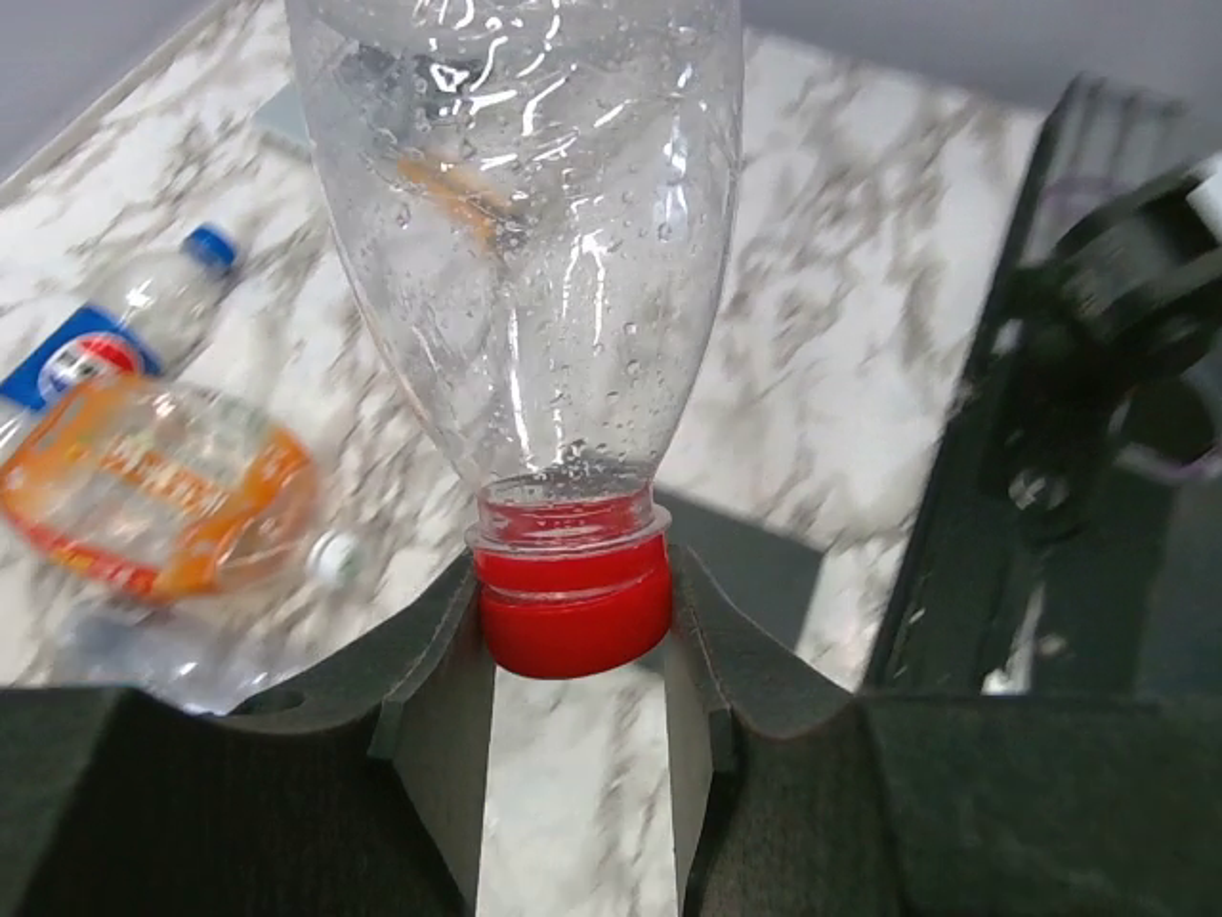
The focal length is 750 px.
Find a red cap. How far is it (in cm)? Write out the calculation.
Location: (569, 616)
Edges: (571, 554), (582, 674)
Apparent span = sqrt((582 - 571)^2 + (674 - 554)^2) = 121 px
Actual span ≈ 1.9 cm
Distance = focal length * actual span / apparent span = 750 * 1.9 / 121 = 11.8 cm
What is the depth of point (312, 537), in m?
0.449
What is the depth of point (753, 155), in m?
0.595
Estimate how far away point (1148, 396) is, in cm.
49.9
